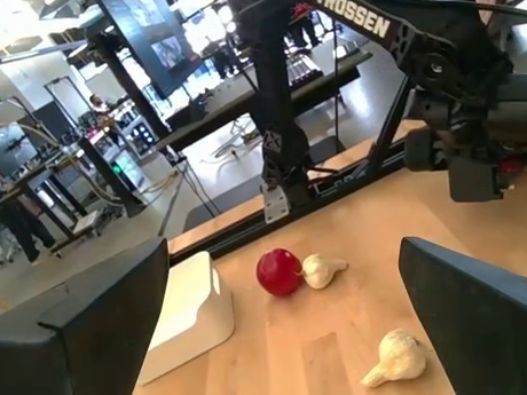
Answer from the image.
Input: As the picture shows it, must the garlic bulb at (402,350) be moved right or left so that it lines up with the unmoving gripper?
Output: Left
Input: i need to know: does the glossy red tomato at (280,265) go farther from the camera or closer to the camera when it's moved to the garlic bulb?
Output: Closer
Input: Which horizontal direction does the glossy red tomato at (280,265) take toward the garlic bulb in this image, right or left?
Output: Right
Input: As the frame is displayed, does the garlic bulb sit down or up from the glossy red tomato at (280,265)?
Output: Down
